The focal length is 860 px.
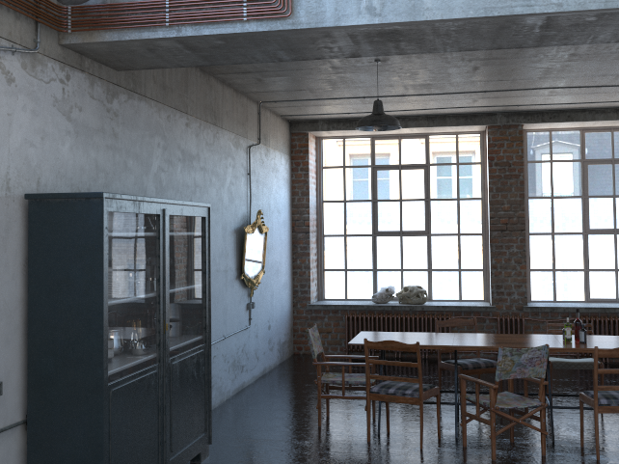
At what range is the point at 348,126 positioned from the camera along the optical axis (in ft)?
46.3

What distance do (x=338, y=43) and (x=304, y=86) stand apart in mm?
4609

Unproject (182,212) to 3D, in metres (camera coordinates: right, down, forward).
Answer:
(-1.06, -0.16, 7.13)

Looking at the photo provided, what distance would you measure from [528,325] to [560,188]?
239 centimetres

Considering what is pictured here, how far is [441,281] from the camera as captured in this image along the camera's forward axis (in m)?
14.7

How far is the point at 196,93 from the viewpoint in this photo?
30.7ft

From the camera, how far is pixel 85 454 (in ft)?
18.3

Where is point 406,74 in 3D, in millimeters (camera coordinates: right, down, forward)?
(1160, -1886, 10232)

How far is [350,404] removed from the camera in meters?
10.2

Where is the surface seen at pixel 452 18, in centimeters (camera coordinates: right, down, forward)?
(95, -142, 566)

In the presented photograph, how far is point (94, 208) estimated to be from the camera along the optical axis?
18.2 ft

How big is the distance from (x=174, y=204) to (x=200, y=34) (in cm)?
152

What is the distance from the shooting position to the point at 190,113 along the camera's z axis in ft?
30.1

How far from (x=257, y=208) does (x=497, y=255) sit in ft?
13.6

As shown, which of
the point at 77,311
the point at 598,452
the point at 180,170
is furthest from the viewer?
the point at 180,170

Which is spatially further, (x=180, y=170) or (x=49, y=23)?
(x=180, y=170)

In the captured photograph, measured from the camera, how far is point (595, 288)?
14253 mm

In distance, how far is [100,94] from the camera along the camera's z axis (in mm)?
6912

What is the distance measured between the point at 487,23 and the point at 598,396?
3791mm

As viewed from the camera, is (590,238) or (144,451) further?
(590,238)

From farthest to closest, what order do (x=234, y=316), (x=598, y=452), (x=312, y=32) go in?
1. (x=234, y=316)
2. (x=598, y=452)
3. (x=312, y=32)

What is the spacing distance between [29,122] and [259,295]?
670 centimetres

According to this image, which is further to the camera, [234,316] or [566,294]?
[566,294]
